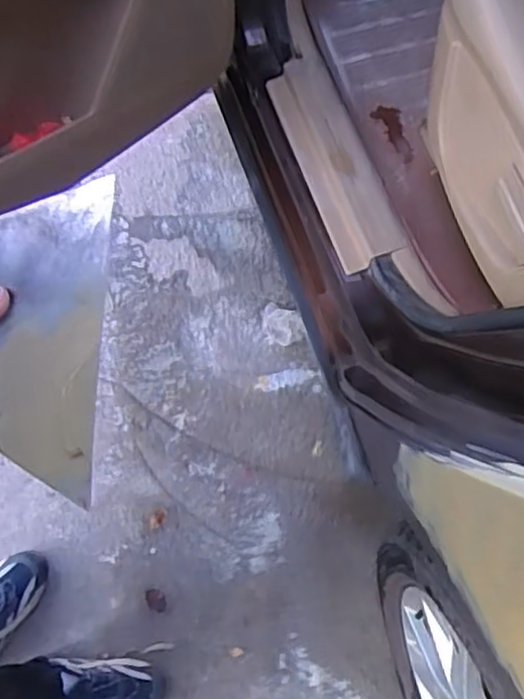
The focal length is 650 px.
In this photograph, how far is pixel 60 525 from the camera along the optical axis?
1282 mm

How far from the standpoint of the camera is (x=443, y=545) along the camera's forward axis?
0.643 metres

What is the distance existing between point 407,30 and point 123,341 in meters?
0.845

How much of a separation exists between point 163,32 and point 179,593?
96.9cm

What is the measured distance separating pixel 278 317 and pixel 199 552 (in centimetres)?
51.4

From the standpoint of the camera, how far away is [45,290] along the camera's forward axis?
1.191 ft

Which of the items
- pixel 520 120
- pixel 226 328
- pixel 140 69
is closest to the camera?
pixel 520 120

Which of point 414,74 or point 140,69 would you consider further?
point 414,74

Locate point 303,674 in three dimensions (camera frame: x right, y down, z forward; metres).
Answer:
(0.076, 0.588, 1.188)

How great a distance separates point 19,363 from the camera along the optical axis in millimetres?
373

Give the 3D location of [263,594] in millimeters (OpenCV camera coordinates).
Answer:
(3, 467, 1246)

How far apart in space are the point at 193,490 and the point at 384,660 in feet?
1.544

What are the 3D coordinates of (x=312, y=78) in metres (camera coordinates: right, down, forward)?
(0.090, -0.481, 1.154)

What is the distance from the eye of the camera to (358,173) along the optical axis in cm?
108.2

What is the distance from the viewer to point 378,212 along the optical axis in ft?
3.393

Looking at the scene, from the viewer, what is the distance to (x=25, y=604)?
1.188 m

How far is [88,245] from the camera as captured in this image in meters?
0.352

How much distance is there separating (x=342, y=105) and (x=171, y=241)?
562 mm

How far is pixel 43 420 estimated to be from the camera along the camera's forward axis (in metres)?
0.369

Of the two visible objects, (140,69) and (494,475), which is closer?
(494,475)

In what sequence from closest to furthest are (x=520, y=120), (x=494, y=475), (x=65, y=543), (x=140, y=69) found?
(x=494, y=475) < (x=520, y=120) < (x=140, y=69) < (x=65, y=543)

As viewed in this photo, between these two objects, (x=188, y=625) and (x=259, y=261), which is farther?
(x=259, y=261)

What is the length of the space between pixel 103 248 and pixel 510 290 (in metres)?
0.638
